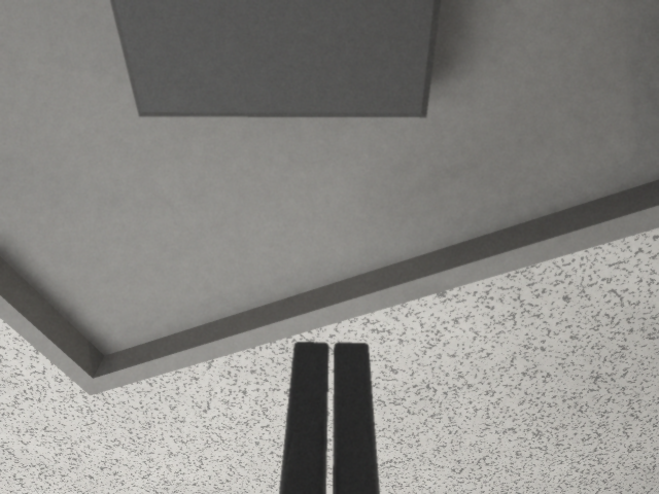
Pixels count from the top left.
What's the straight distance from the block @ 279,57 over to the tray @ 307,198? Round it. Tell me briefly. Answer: approx 4 centimeters
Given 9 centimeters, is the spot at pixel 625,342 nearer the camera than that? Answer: No.
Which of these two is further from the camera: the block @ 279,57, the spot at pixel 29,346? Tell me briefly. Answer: The spot at pixel 29,346, it's more distant.
